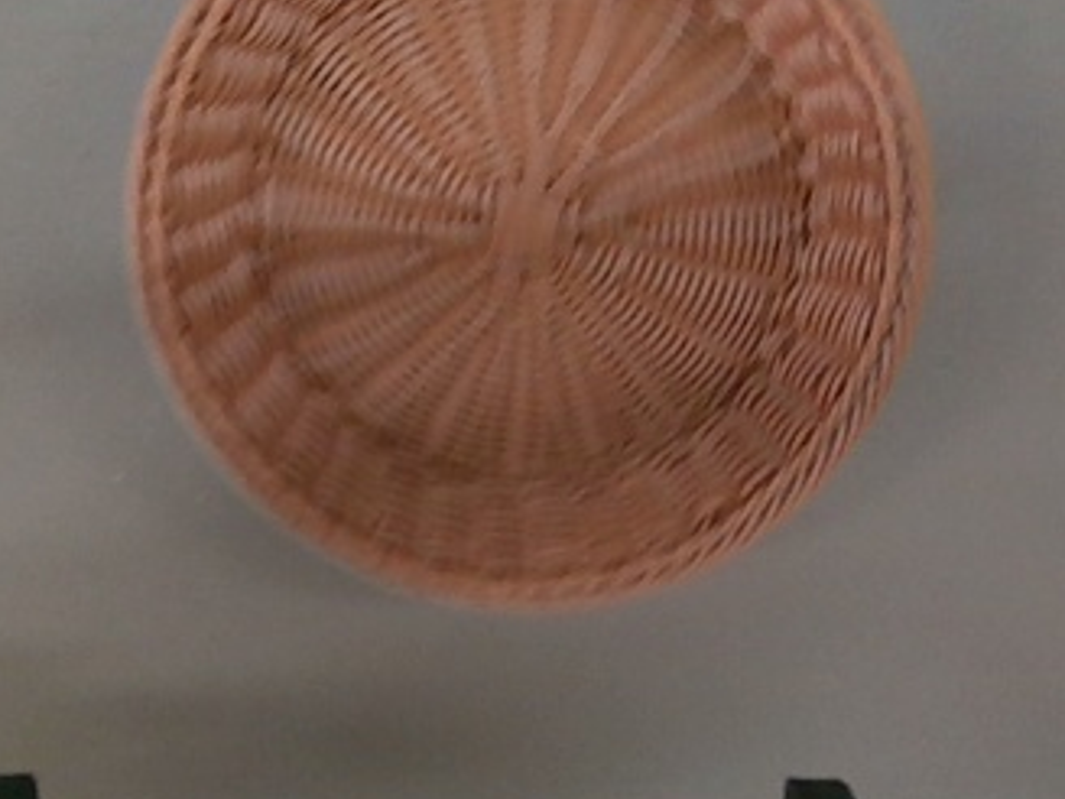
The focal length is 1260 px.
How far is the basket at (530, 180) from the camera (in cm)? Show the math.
Real span ≈ 28.8 cm
Edges: (179, 385), (887, 30)
Span in pixels = √((887 - 179)² + (385 - 30)²) = 792 px
Distance from the camera = focal length × real span / span in pixels = 1260 × 28.8 / 792 = 45.8 cm
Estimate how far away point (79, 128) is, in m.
0.504
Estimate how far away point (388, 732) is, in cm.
58.9
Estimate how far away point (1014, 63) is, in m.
0.493
